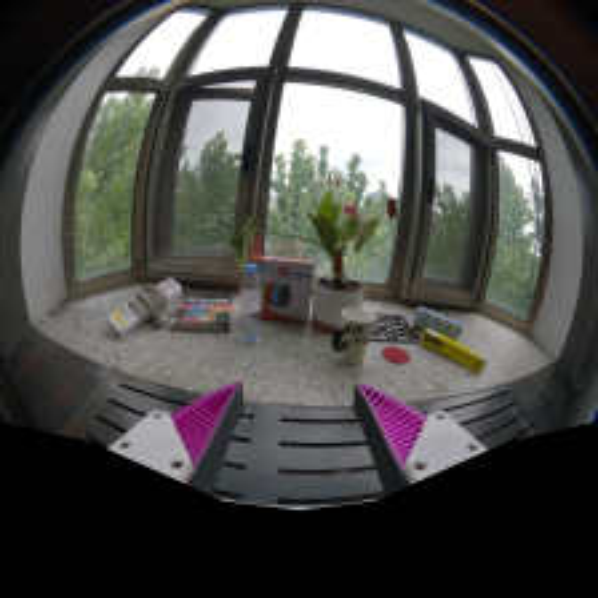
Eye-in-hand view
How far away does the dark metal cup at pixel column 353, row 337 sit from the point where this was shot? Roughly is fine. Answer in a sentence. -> The image puts the dark metal cup at pixel column 353, row 337 at a depth of 56 centimeters.
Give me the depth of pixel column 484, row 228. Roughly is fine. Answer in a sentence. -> Pixel column 484, row 228 lies at roughly 96 centimeters from the camera.
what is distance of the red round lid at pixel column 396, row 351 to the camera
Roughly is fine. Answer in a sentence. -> Measured from the camera, the red round lid at pixel column 396, row 351 is 67 centimeters away.
